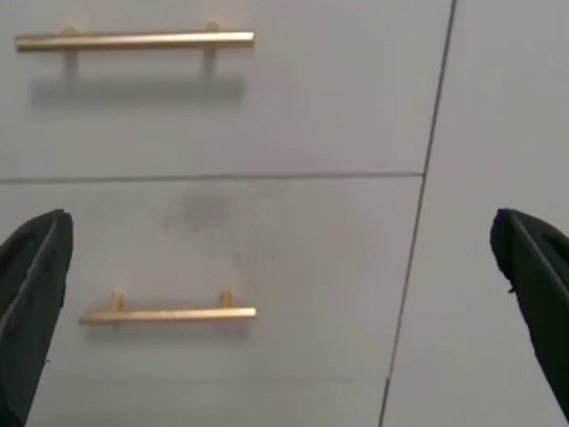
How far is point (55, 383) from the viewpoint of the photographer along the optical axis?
0.54m

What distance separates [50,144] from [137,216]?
0.08 metres

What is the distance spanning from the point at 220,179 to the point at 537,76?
0.758 feet

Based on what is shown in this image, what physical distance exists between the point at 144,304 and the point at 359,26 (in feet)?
0.94

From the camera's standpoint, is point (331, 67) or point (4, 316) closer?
point (4, 316)

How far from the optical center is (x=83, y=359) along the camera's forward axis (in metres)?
0.52

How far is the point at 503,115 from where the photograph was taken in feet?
1.35

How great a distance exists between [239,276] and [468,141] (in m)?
0.21

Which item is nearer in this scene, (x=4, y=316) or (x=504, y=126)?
(x=4, y=316)

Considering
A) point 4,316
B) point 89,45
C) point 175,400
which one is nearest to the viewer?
point 4,316

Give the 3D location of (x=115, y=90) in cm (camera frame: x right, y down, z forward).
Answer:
(-11.5, -8.4, 37.6)

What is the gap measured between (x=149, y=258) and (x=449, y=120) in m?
0.26

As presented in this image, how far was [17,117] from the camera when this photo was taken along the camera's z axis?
1.250 feet

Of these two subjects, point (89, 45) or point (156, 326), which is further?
point (156, 326)

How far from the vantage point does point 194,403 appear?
567 mm

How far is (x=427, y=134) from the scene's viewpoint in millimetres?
413

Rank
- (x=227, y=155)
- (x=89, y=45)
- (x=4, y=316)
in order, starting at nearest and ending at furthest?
(x=4, y=316), (x=89, y=45), (x=227, y=155)

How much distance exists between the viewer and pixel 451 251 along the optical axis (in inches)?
18.76

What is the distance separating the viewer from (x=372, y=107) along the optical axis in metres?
0.40

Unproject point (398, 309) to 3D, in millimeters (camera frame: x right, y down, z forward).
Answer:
(102, 87, 510)

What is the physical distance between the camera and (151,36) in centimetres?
32.6

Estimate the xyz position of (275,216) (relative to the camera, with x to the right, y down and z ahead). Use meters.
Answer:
(-0.008, 0.003, 0.443)

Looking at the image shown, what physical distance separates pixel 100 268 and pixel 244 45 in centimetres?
23.1
